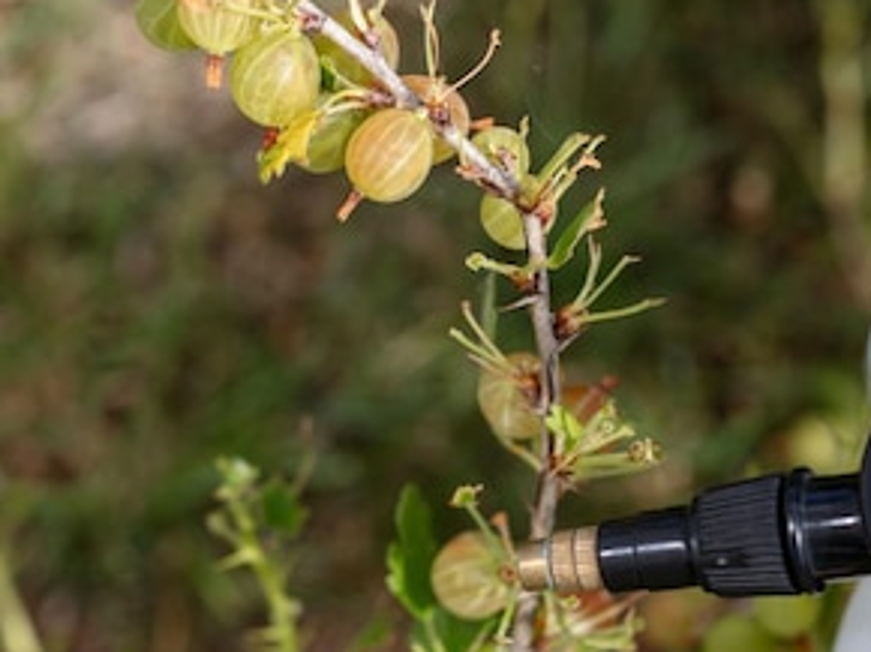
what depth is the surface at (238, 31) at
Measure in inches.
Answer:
About 23.0 inches
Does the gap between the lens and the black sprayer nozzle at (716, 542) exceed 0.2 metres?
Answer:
Yes
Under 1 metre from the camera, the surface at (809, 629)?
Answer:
Yes
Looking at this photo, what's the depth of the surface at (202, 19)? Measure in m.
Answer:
About 0.580 metres
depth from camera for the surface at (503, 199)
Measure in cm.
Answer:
About 58.9 centimetres
